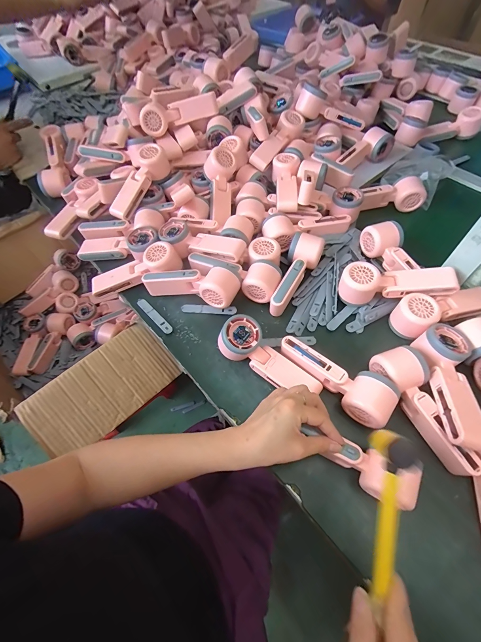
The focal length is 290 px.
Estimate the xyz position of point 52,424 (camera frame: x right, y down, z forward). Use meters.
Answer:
(-0.324, 0.178, 0.494)

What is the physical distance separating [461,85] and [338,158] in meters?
0.511

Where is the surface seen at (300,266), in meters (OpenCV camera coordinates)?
(0.102, -0.092, 0.487)

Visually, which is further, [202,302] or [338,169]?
[338,169]

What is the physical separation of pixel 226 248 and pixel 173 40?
80.8 cm

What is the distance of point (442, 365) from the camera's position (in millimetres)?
387

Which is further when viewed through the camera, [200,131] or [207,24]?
[207,24]

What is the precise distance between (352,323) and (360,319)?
15 millimetres

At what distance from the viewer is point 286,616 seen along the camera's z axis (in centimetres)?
80.0

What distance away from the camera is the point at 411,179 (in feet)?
1.922

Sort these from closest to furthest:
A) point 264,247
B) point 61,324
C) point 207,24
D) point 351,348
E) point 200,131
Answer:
point 351,348 → point 264,247 → point 200,131 → point 61,324 → point 207,24

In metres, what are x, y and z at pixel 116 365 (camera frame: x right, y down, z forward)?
(-0.235, 0.084, 0.542)

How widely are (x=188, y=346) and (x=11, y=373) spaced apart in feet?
1.821

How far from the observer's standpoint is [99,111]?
2.568 ft

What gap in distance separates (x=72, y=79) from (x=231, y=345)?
1.116 metres

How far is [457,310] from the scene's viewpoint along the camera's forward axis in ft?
1.442

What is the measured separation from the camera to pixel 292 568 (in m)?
0.853

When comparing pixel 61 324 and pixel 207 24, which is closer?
pixel 61 324

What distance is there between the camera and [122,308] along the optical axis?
31.48 inches

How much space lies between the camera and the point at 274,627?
2.601ft

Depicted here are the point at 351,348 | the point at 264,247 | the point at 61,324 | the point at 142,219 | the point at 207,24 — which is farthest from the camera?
the point at 207,24

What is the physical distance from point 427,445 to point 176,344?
0.384 m

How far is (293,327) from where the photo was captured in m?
0.473
